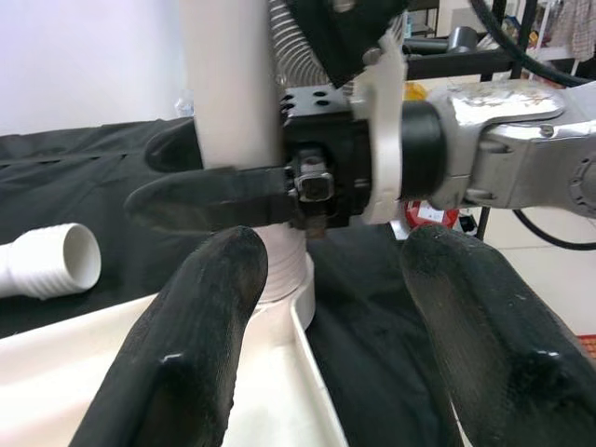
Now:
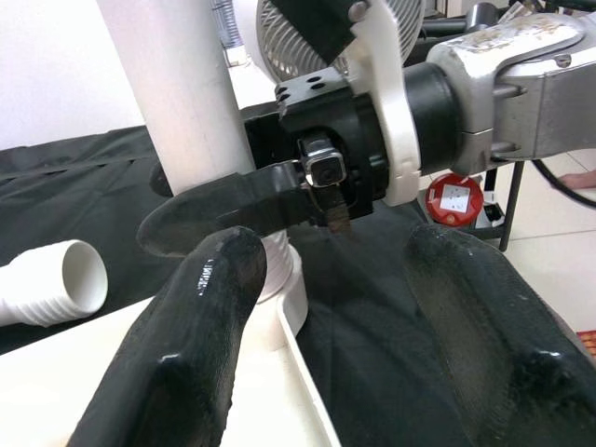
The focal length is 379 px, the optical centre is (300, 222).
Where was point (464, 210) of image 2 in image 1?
[440, 220]
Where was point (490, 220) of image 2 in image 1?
[464, 230]
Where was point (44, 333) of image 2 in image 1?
[41, 306]
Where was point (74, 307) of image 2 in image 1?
[71, 283]
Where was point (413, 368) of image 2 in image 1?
[365, 344]
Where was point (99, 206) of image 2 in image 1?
[92, 195]
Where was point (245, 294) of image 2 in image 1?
on the gripper
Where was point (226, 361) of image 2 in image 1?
on the gripper
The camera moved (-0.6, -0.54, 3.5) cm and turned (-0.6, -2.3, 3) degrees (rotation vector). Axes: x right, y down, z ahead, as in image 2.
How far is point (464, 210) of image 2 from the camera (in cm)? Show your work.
Same point in image 1: (440, 220)
Lens distortion: small
Without the rotation = (440, 220) rotated by (0.6, 2.3, -3) degrees = (457, 208)
Parallax in x = 457 - 464 = -7 px, too small to triangulate
Estimated depth: about 103.5 cm
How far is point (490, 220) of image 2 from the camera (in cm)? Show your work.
Same point in image 1: (464, 230)
Lens distortion: small
Without the rotation = (464, 230) rotated by (0.6, 2.3, -3) degrees = (482, 217)
Parallax in x = 482 - 490 = -8 px, too small to triangulate
Estimated depth: about 104.0 cm
